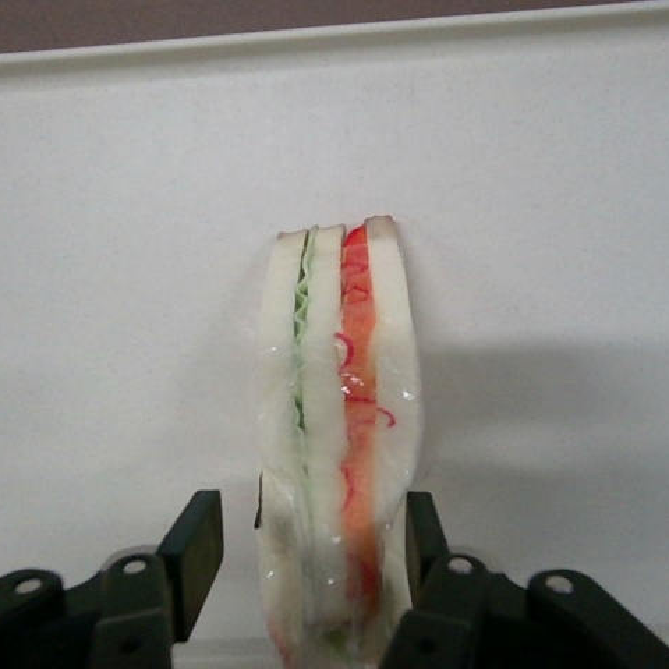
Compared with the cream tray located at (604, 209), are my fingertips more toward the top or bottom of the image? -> The fingertips are closer to the bottom edge than the cream tray located at (604, 209).
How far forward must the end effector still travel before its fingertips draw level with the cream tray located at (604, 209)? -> Estimated 61 millimetres.
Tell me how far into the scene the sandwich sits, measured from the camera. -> Roughly 160 millimetres from the viewpoint.
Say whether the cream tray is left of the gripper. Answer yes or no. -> No
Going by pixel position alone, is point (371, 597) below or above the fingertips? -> Point (371, 597) appears below the fingertips in the photo.
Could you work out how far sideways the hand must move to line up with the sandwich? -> Estimate: 7 millimetres to the right.
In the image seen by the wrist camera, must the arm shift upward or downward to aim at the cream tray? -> I'd say up.
